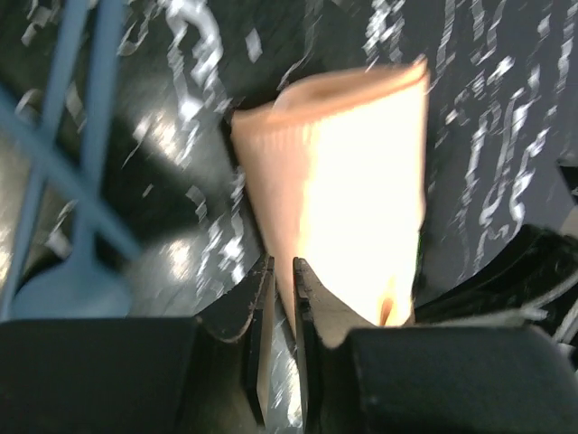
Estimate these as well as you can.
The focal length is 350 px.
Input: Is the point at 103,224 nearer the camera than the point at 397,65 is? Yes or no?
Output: Yes
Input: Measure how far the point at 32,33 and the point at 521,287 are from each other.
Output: 26.7 cm
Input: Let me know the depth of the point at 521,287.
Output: 21.3 cm
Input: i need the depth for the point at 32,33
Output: 11.5 cm
